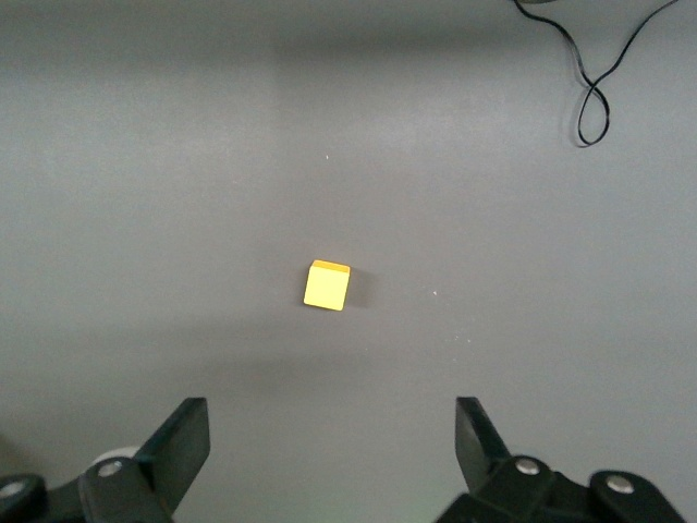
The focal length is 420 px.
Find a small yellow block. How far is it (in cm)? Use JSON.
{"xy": [328, 280], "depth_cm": 53.0}
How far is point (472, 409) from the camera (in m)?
0.137
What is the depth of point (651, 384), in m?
0.601
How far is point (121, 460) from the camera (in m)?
0.108
